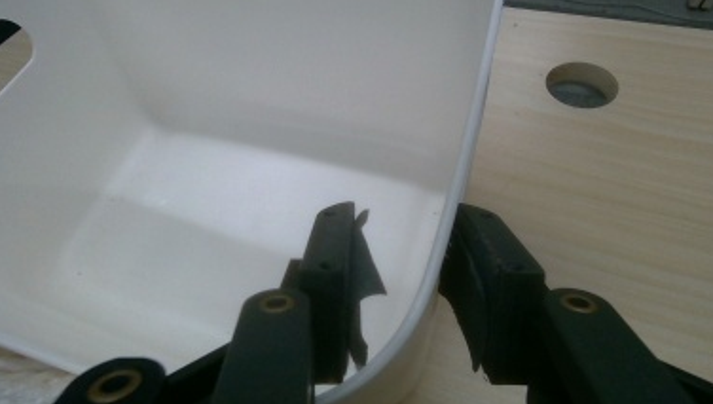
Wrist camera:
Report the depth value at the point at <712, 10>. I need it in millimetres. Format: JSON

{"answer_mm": 1200}

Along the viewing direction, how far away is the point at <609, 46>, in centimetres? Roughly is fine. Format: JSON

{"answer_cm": 31}

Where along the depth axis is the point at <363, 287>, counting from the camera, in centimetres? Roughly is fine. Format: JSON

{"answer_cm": 8}

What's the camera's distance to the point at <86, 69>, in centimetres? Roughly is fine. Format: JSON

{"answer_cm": 26}

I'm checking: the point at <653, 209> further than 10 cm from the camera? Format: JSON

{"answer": true}

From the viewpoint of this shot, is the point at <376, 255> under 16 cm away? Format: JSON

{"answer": false}

